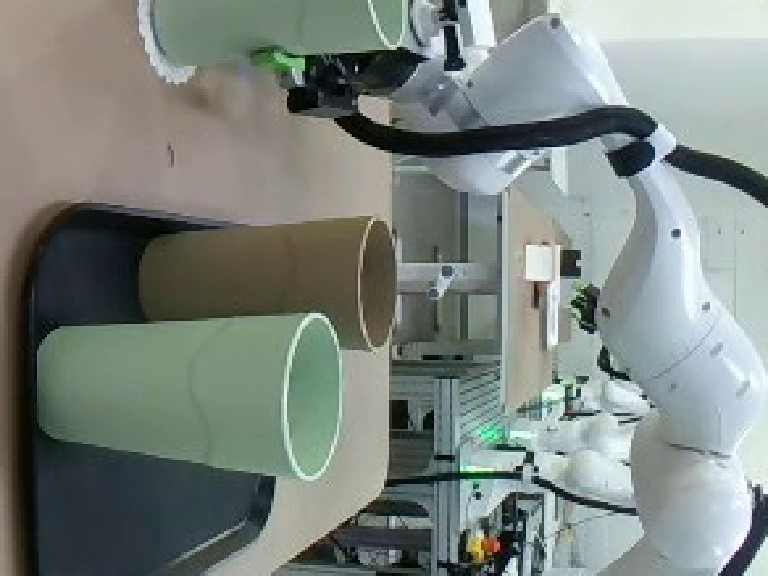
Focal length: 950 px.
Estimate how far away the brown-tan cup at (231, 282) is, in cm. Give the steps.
True span ≈ 16.4 cm
Edges: (140, 282), (395, 282)
Span in the image = 395 - 140 = 255 px
Depth = focal length * true span / span in the image = 950 * 16.4 / 255 = 61.1 cm
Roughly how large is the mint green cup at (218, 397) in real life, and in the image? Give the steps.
True span ≈ 16.2 cm
Edges: (38, 397), (340, 397)
Span in the image = 340 - 38 = 302 px
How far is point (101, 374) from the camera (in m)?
0.470
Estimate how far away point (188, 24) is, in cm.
60.6
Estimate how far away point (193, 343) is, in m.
0.457
